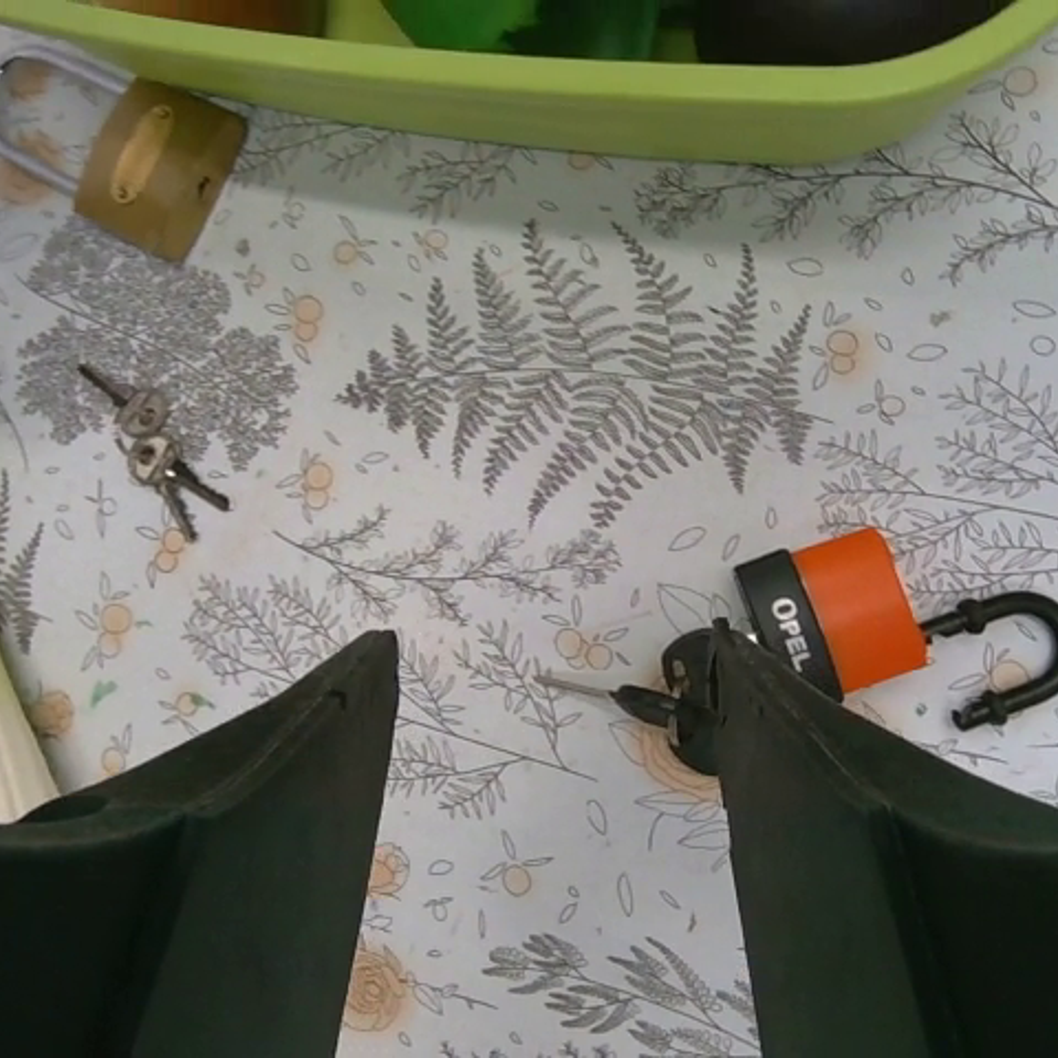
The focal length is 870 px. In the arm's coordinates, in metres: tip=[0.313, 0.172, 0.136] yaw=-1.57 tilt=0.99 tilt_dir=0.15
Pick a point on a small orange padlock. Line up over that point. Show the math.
Small orange padlock: pixel (858, 616)
Where the gripper would land: (650, 639)
Offset right in the image ≈ 0.060 m
Offset up in the image ≈ 0.007 m
Image right, in the arm's axes = (cos(yaw), sin(yaw)) = (cos(-1.57), sin(-1.57)) = (0.001, -1.000)
Image up, in the arm's axes = (-sin(yaw), cos(yaw)) = (1.000, 0.001)
Move = offset right × image right + offset up × image up = 0.060 × (0.001, -1.000) + 0.007 × (1.000, 0.001) = (0.007, -0.060) m
Goal = tip + move = (0.313, 0.172) + (0.007, -0.060) = (0.320, 0.112) m
Length of the move = √(0.007² + (-0.060)²) = 0.060 m
Lined up to begin with (within 0.02 m)? 0.060 ≥ 0.02, so no
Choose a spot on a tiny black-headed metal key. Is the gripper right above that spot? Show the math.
Tiny black-headed metal key: pixel (675, 677)
Where the gripper would land: (650, 639)
Offset right in the image ≈ 0.009 m
Offset up in the image ≈ -0.011 m
Image right, in the arm's axes = (cos(yaw), sin(yaw)) = (cos(-1.57), sin(-1.57)) = (0.001, -1.000)
Image up, in the arm's axes = (-sin(yaw), cos(yaw)) = (1.000, 0.001)
Move = offset right × image right + offset up × image up = 0.009 × (0.001, -1.000) + (-0.011) × (1.000, 0.001) = (-0.011, -0.009) m
Goal = tip + move = (0.313, 0.172) + (-0.011, -0.009) = (0.302, 0.163) m
Length of the move = √((-0.011)² + (-0.009)²) = 0.014 m
Lined up (within 0.02 m)? 0.014 < 0.02, so yes
